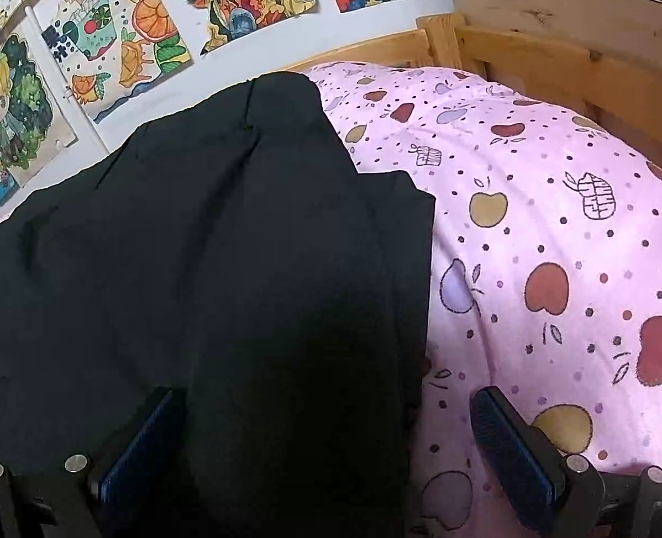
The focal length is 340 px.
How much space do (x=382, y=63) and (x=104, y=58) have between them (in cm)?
51.6

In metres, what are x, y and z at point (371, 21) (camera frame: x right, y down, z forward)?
(0.070, -0.432, 0.476)

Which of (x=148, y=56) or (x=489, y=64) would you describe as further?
(x=148, y=56)

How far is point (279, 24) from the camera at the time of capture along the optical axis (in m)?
0.47

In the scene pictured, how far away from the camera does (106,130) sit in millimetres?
539

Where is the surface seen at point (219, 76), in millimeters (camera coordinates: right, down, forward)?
(-197, -346, 517)

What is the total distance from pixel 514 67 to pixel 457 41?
134mm

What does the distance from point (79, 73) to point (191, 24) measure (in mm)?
254

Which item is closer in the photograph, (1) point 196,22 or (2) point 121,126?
(1) point 196,22

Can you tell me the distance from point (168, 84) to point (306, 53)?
25.6 centimetres

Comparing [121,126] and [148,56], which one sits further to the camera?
[121,126]

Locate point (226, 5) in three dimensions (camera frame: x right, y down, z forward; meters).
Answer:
(-0.176, -0.457, 0.437)

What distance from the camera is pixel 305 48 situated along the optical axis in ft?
1.65

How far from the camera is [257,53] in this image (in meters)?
0.50

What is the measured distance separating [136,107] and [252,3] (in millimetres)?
291

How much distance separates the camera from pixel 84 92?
0.48m

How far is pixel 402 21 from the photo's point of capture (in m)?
0.48

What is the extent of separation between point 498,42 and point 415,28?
0.19 m

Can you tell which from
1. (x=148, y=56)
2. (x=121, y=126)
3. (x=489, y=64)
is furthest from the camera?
(x=121, y=126)

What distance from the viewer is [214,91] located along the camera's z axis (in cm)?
53.2

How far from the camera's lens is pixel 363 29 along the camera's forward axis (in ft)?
1.59

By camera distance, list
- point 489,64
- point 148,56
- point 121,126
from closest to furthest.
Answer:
point 489,64 < point 148,56 < point 121,126

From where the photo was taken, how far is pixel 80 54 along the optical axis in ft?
1.41
